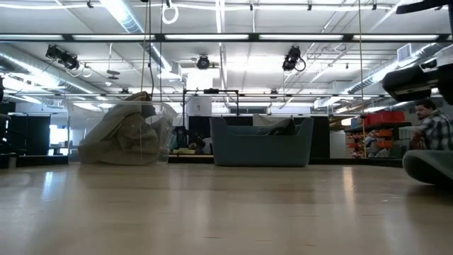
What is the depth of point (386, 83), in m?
0.259
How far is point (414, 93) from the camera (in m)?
0.283
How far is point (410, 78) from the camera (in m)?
0.242
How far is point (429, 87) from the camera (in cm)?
25.1
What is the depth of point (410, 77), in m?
0.242
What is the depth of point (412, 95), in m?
0.285
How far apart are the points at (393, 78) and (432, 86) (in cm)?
3.9
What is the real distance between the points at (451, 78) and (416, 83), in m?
0.026
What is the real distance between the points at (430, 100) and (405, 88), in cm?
3.4
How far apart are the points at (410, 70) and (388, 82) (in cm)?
2.2
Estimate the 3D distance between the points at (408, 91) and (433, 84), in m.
0.023
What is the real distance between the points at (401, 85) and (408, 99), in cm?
5.6
